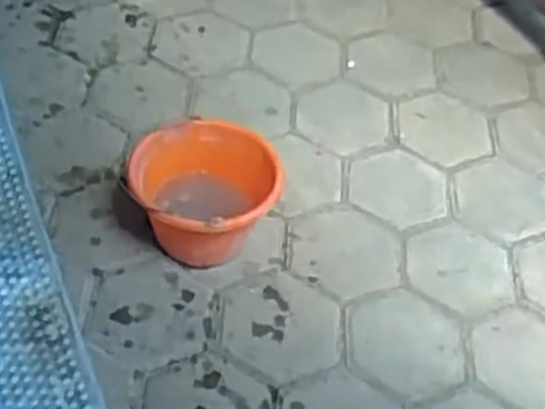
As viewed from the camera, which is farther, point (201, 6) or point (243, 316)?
point (201, 6)

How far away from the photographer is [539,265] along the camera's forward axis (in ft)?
4.980

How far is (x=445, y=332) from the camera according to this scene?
1.379 meters

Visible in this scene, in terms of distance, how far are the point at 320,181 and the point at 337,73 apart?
12.00 inches

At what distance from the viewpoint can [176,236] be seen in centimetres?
134.4

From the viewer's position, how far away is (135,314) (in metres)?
1.340

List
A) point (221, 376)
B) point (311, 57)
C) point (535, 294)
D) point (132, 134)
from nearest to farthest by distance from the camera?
point (221, 376), point (535, 294), point (132, 134), point (311, 57)

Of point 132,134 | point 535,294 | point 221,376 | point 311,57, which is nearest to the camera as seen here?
point 221,376

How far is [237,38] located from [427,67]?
0.399 m

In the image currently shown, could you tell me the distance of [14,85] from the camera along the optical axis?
1634 millimetres

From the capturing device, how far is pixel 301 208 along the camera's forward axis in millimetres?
1532

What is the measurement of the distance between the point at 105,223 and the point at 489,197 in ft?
2.300

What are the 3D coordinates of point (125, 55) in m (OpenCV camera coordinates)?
(-0.303, -0.302, 1.765)

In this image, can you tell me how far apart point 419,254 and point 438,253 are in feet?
0.117

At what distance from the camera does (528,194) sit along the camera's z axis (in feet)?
5.259

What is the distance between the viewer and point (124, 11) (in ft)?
6.098

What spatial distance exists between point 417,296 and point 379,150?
0.345 meters

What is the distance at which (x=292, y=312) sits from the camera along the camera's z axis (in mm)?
1376

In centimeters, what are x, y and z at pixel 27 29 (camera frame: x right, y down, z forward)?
(-50.7, -35.9, 177.7)

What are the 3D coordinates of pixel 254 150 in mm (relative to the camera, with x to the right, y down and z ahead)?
(-31, -88, 1415)

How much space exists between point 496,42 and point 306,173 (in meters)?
0.580

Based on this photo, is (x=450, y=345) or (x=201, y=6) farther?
(x=201, y=6)

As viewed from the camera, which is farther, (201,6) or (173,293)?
(201,6)
